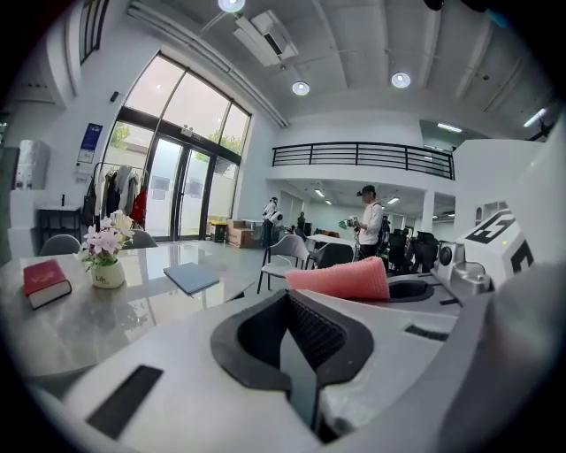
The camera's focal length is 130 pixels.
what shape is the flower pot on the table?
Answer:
it's rounded, like a small squat bowl.
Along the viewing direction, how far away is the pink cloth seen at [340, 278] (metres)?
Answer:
I'd say 0.1 m.
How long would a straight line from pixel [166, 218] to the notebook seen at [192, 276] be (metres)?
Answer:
My estimate is 3.2 m.
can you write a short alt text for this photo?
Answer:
a wide fisheye view of a bright white room with a glossy table, tall windows and people in the background.
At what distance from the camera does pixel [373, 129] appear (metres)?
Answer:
About 3.2 m.
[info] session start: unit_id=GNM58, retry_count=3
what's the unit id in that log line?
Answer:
it's GNM58
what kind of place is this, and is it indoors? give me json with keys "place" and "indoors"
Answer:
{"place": "large open room with a high ceiling and an upper level with a railing", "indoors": true}
